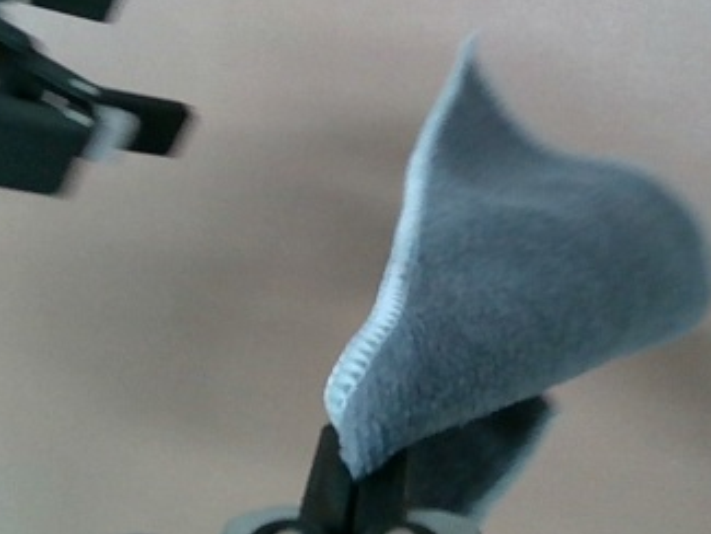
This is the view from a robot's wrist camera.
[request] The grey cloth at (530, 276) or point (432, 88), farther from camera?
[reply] Point (432, 88).
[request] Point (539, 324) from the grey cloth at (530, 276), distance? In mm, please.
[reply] Roughly 10 millimeters.
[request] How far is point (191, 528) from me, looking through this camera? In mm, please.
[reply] Roughly 720 millimeters.
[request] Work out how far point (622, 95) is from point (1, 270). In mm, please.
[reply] Roughly 568 millimeters.
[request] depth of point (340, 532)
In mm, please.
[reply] Roughly 130 millimeters.
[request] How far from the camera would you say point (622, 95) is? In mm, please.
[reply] Roughly 511 millimeters.
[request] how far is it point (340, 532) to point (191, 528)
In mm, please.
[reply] Roughly 627 millimeters.
